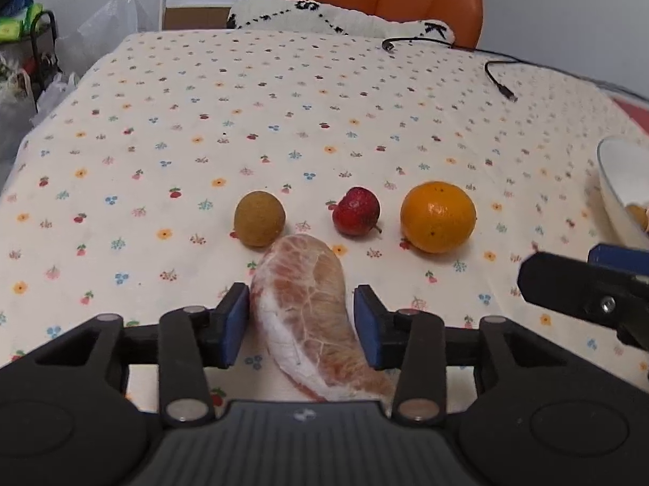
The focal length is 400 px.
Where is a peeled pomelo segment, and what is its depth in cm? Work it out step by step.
Location: (300, 314)
Opposite edges: (268, 350), (347, 315)
Size in pixels = √((347 - 268)² + (350 - 315)²) = 86 px
Physical size ≈ 3.2 cm
Depth = focal length · physical size / size in pixels = 400 · 3.2 / 86 = 14.9 cm
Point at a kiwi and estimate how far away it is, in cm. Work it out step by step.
Location: (258, 218)
Opposite edges: (238, 238), (277, 199)
Size in pixels = √((277 - 238)² + (238 - 199)²) = 55 px
Physical size ≈ 2.7 cm
Depth = focal length · physical size / size in pixels = 400 · 2.7 / 55 = 19.6 cm
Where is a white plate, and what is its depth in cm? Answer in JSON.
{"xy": [639, 175], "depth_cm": 27.5}
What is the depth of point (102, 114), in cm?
27.4
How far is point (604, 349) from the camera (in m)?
0.163
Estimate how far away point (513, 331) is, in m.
0.089
